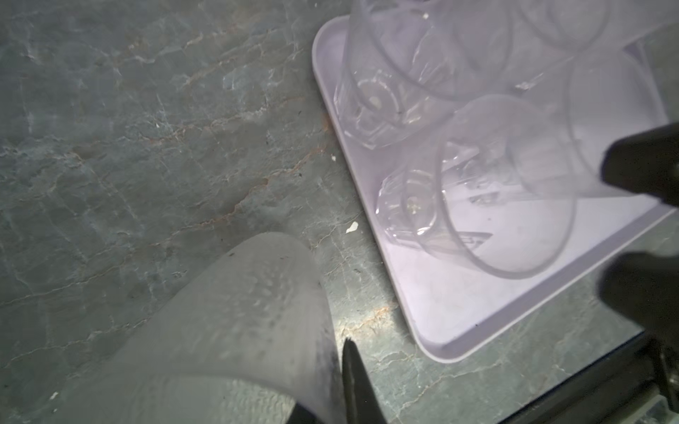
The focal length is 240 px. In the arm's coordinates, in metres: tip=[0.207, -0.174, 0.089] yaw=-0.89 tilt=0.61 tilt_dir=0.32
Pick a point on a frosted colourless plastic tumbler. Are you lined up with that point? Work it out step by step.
Frosted colourless plastic tumbler: at (477, 202)
Spot straight below the gripper: (306, 300)
Gap right in the image: about 0.149 m
Gap up in the image: about 0.073 m
Image right, in the arm's axes = (cos(yaw), sin(yaw)) = (cos(-0.89), sin(-0.89)) = (0.629, -0.777)
Image up, in the arm's axes = (-sin(yaw), cos(yaw)) = (0.777, 0.629)
Move = gap right * image right + gap up * image up = 0.149 * (0.629, -0.777) + 0.073 * (0.777, 0.629) = (0.150, -0.070) m
New position = tip + move = (0.207, -0.174) + (0.150, -0.070) = (0.357, -0.244) m
Distance to move = sqrt(0.150^2 + (-0.070)^2) = 0.166 m
Lined up (within 0.02 m)? 0.166 >= 0.02, so no
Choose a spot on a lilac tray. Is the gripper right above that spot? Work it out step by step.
Lilac tray: at (460, 305)
Spot straight below the gripper: (306, 300)
Gap right in the image: about 0.132 m
Gap up in the image: about -0.010 m
Image right, in the arm's axes = (cos(yaw), sin(yaw)) = (cos(-0.89), sin(-0.89)) = (0.629, -0.777)
Image up, in the arm's axes = (-sin(yaw), cos(yaw)) = (0.777, 0.629)
Move = gap right * image right + gap up * image up = 0.132 * (0.629, -0.777) + (-0.010) * (0.777, 0.629) = (0.075, -0.109) m
New position = tip + move = (0.207, -0.174) + (0.075, -0.109) = (0.282, -0.283) m
Distance to move = sqrt(0.075^2 + (-0.109)^2) = 0.132 m
Lined up (within 0.02 m)? 0.132 >= 0.02, so no
